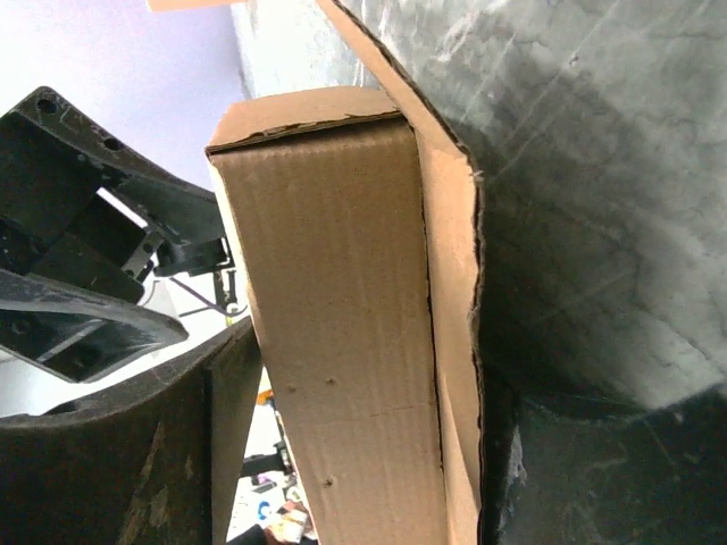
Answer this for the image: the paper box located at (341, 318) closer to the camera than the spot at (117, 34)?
yes
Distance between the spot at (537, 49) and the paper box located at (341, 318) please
approximately 7.3 cm
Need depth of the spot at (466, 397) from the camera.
approximately 9.1 cm
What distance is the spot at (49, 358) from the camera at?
approximately 20.0 cm
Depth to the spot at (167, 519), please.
approximately 8.3 cm
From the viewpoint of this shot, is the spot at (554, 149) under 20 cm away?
yes
